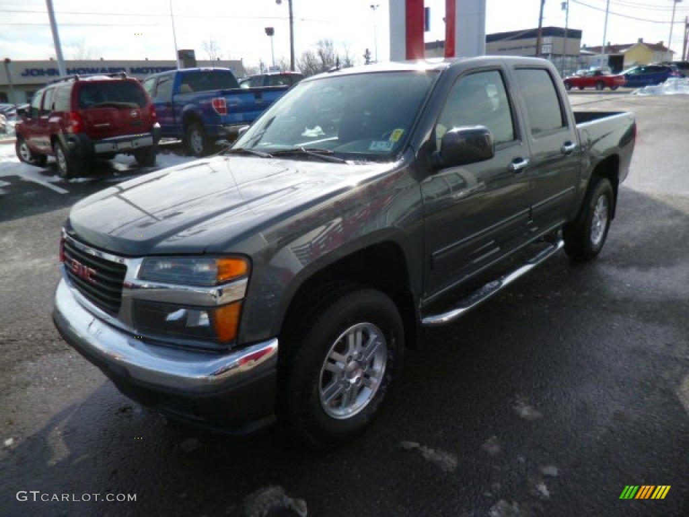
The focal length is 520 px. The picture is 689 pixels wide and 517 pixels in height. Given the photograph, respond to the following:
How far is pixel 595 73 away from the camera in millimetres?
40000

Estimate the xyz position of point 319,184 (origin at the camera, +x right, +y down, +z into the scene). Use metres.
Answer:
(-0.12, -0.36, 2.53)

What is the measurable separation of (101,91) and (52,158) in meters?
4.39

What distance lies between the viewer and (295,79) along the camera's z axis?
15141 mm

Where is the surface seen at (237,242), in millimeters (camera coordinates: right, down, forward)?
(-414, -64, 2025)

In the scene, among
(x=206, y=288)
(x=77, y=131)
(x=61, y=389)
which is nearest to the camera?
(x=206, y=288)

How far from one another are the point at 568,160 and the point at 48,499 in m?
4.07

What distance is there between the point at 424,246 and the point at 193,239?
4.17 ft

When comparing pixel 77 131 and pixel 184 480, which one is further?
pixel 77 131

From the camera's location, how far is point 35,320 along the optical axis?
13.8ft

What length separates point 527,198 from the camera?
3672 millimetres

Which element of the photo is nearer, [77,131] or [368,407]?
[368,407]

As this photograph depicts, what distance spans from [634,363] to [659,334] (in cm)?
53

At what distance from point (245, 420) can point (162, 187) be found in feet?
4.64

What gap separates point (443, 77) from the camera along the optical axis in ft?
10.3

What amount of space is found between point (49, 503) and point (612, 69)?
58.9 meters

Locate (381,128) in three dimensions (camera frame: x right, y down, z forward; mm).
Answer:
(214, -755, 3041)

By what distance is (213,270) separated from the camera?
6.61 feet

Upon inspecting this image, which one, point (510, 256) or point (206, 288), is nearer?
point (206, 288)

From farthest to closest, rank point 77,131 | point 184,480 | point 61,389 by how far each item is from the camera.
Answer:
point 77,131, point 61,389, point 184,480

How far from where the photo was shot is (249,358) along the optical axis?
2039 millimetres

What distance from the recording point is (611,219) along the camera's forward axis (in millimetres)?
5254

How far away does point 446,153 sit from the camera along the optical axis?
109 inches
